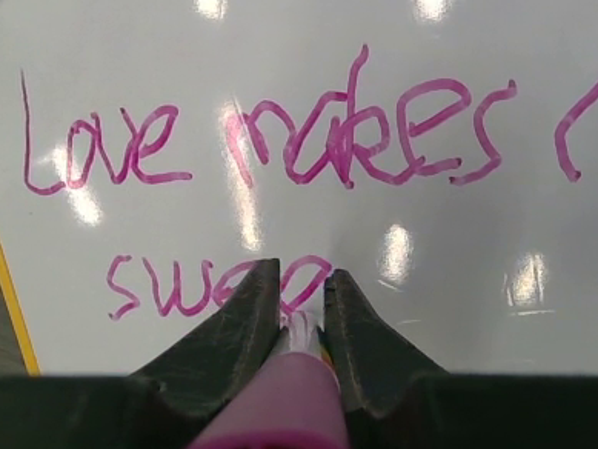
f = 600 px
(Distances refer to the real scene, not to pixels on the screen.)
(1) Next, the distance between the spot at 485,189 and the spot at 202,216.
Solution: distance from the spot at 485,189 to the spot at 202,216 is roughly 9.2 centimetres
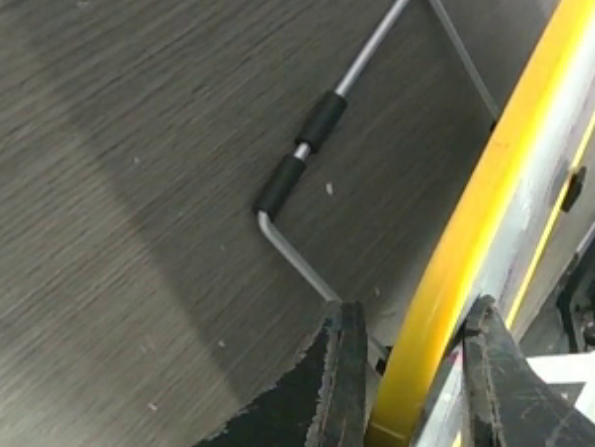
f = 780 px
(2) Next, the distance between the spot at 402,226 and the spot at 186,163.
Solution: distance from the spot at 402,226 to the spot at 186,163 is roughly 13.2 centimetres
